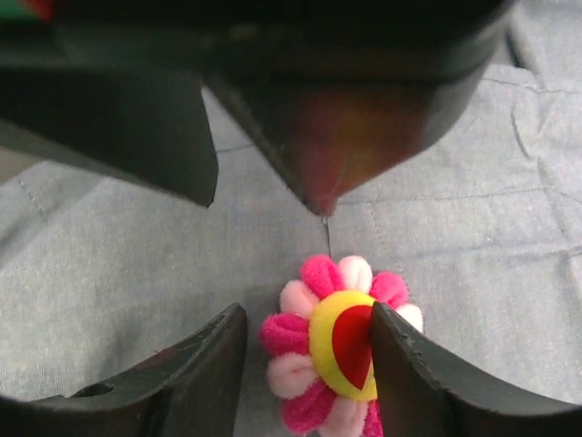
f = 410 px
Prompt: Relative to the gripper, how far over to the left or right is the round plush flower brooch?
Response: Right: 0.3 cm.

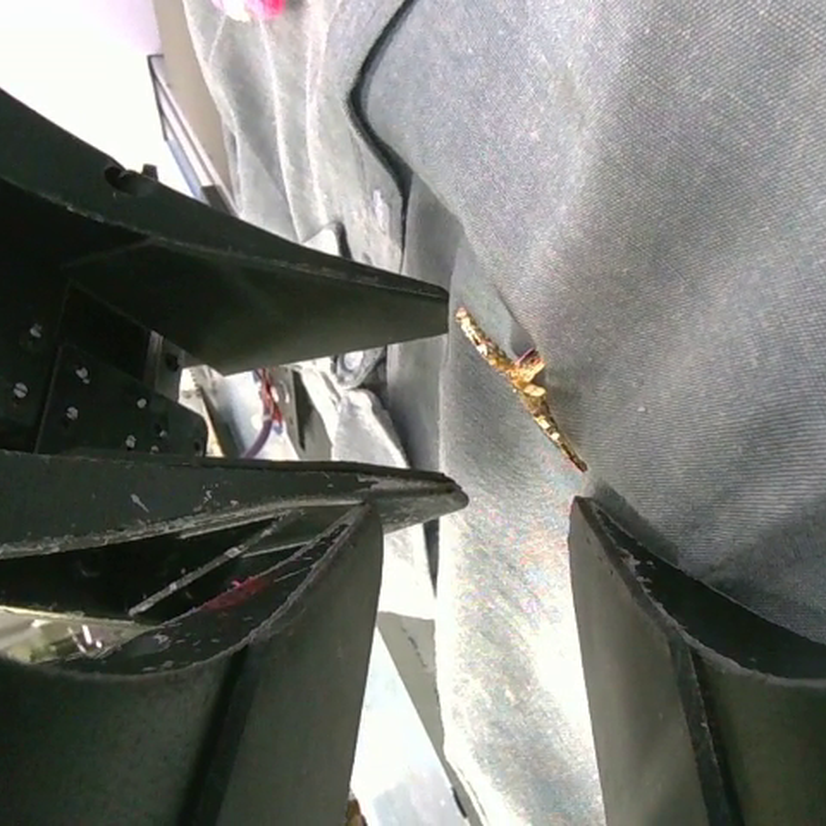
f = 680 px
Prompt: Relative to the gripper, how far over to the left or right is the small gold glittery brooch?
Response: Right: 1.0 cm.

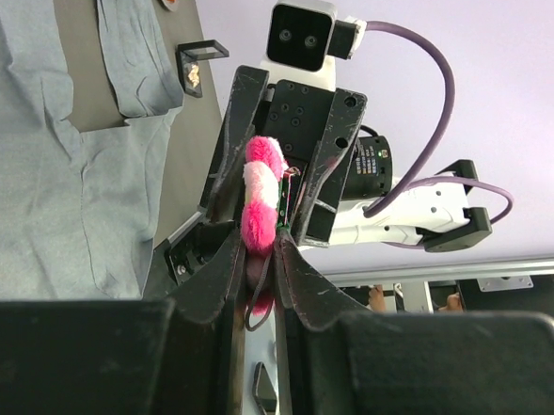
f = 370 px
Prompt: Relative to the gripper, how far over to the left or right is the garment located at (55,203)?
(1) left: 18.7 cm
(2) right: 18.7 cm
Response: 1

